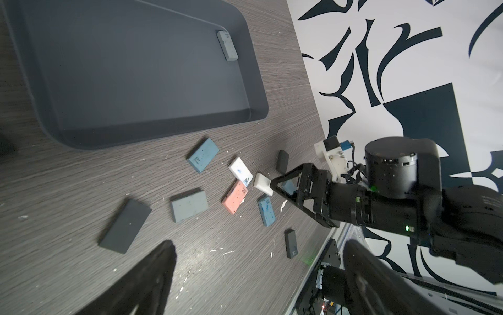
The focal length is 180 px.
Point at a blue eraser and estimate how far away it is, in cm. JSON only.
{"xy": [205, 153], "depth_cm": 25.6}
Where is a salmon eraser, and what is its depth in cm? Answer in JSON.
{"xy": [233, 200], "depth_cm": 27.7}
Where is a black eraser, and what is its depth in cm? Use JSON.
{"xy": [290, 241], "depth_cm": 36.2}
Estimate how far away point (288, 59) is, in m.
0.49
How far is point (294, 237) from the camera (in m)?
0.37
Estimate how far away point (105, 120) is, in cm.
18.7
